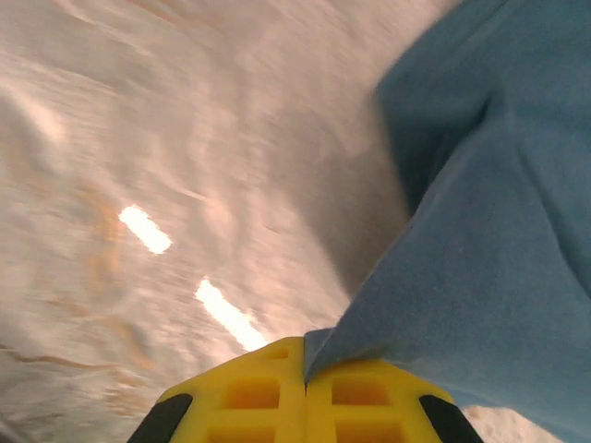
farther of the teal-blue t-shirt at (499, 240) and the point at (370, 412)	The teal-blue t-shirt at (499, 240)
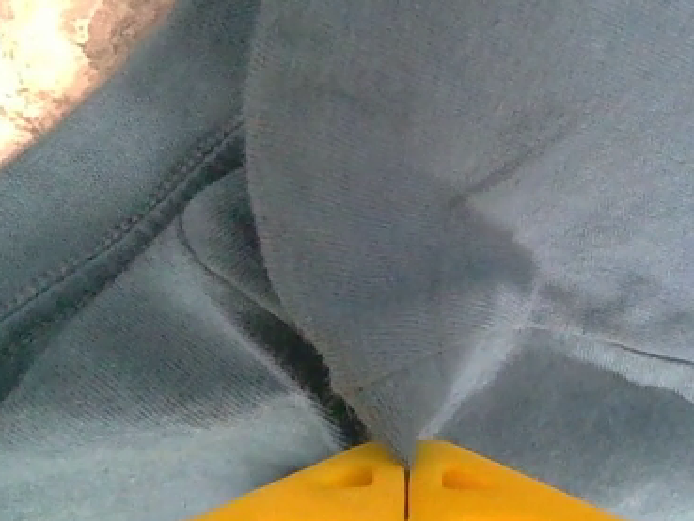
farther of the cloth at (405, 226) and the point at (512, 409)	The point at (512, 409)
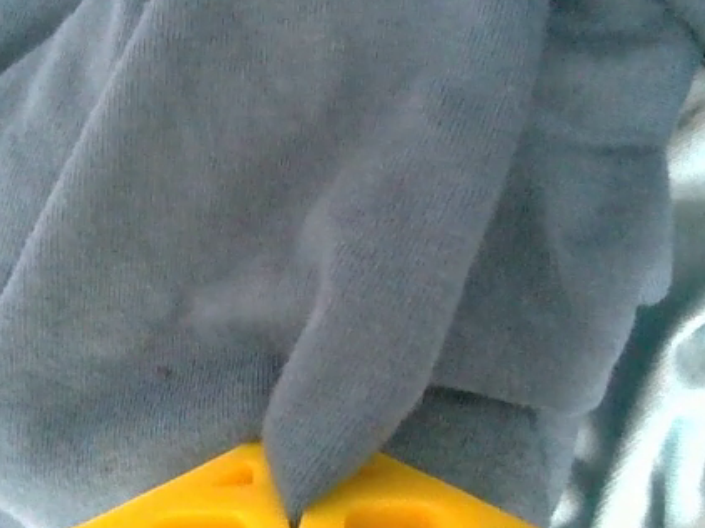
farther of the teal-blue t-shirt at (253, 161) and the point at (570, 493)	The point at (570, 493)
